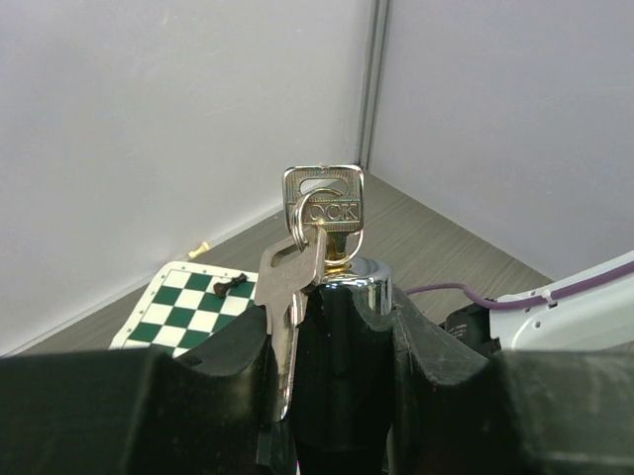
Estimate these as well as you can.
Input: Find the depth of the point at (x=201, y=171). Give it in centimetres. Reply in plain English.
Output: From where the picture was taken, the point at (x=201, y=171) is about 73.1 centimetres away.
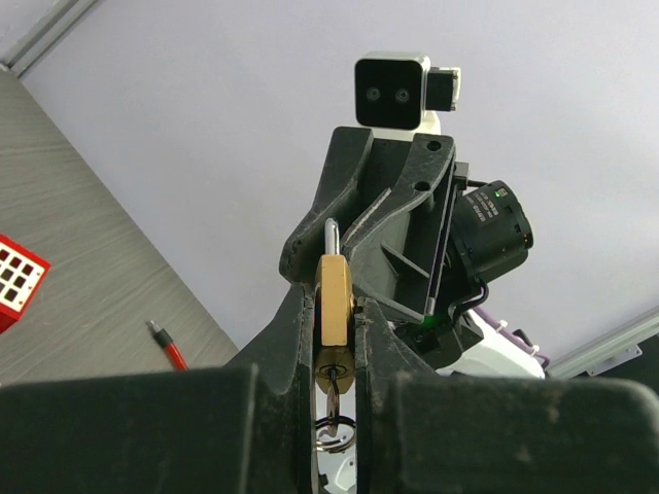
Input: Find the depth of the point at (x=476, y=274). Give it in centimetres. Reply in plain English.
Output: From where the picture was taken, the point at (x=476, y=274) is about 32.0 centimetres away.
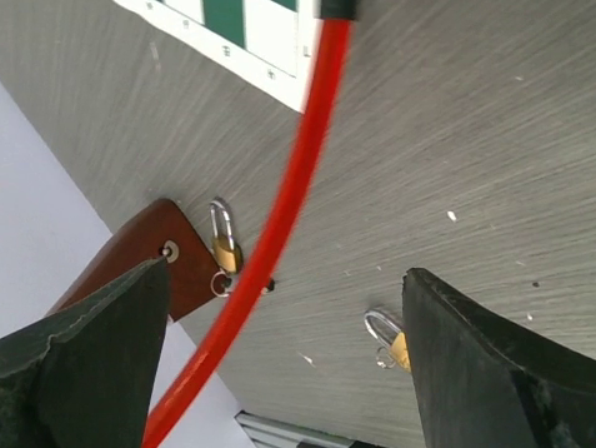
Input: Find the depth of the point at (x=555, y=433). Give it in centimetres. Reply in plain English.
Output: From where the picture was taken, the point at (x=555, y=433) is about 6.4 centimetres away.
